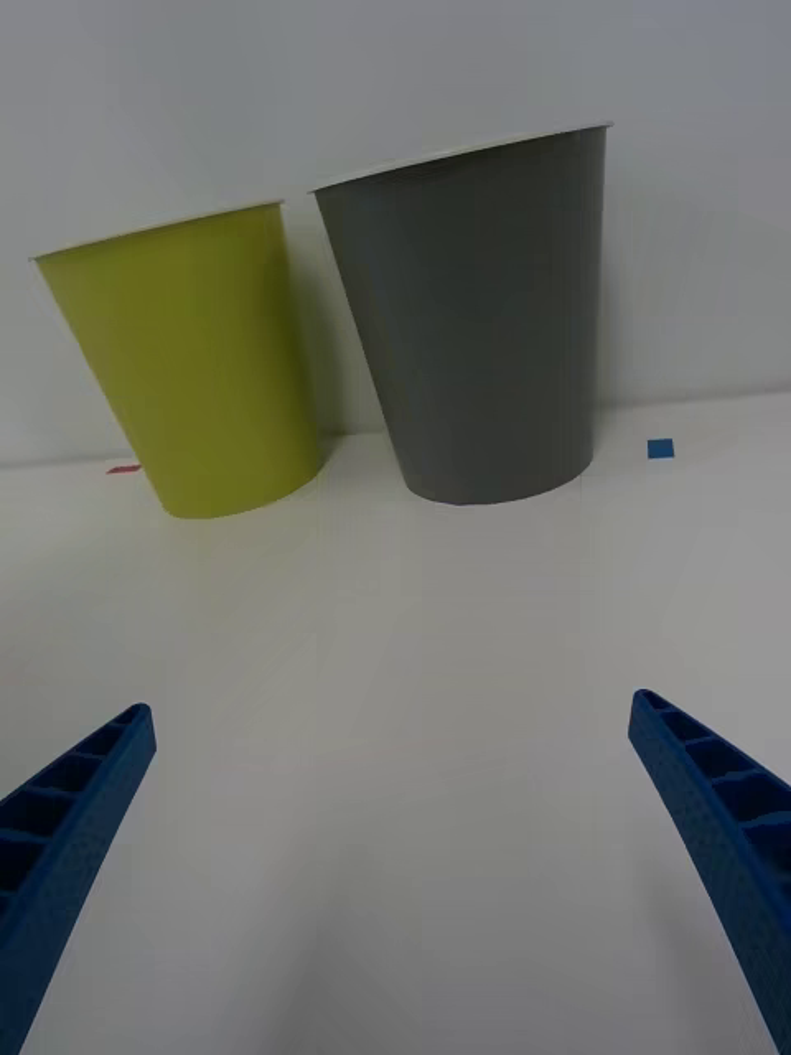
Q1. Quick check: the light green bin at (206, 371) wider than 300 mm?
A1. Nope

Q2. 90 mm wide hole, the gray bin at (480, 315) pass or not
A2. Nope

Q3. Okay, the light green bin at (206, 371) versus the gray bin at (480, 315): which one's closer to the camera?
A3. The gray bin

